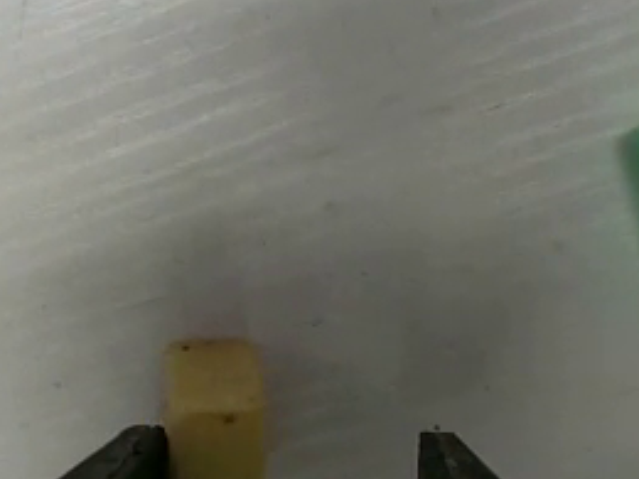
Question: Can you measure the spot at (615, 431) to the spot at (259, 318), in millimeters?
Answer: 61 millimeters

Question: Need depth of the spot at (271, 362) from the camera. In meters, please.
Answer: 0.150 meters

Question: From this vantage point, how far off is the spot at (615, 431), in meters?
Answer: 0.156 meters

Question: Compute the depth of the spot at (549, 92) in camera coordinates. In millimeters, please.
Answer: 137 millimeters

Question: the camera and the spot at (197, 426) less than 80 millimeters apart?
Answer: no

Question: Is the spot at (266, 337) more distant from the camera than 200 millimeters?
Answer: no

